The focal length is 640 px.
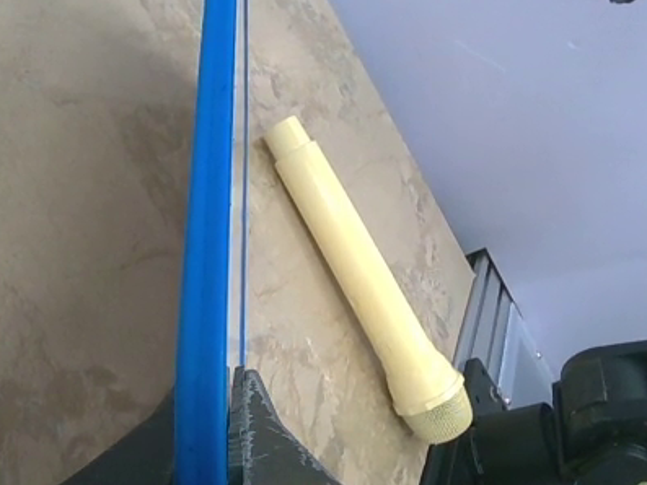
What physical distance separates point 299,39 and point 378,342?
0.266m

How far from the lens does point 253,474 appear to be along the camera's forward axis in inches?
3.26

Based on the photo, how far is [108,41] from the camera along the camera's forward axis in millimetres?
319

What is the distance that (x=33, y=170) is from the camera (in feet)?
0.812

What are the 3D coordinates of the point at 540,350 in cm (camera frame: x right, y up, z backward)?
(25.3, -12.8, -76.7)

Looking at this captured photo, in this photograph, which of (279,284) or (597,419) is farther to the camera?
(597,419)

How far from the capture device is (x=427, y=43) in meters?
0.657

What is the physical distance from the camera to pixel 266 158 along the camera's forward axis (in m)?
0.413

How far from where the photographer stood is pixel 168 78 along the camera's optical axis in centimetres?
35.2

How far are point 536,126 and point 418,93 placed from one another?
12.2cm

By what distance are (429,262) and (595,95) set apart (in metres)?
0.229

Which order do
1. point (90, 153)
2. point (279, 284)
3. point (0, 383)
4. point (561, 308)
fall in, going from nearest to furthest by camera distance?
point (0, 383) → point (90, 153) → point (279, 284) → point (561, 308)

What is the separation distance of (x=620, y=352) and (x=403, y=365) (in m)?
0.151

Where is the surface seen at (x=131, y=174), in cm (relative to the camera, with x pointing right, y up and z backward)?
(-9.1, 3.2, -29.6)

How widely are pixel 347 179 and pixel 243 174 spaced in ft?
0.470

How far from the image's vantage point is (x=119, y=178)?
11.38 inches

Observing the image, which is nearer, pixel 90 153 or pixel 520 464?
pixel 90 153

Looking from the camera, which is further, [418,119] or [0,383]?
[418,119]

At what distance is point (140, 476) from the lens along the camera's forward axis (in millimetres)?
80

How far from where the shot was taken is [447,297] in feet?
1.968

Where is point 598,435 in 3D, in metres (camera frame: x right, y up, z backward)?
(0.172, -0.122, -0.409)

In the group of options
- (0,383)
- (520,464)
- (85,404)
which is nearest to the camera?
(0,383)

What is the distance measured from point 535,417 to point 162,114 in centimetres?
32.8
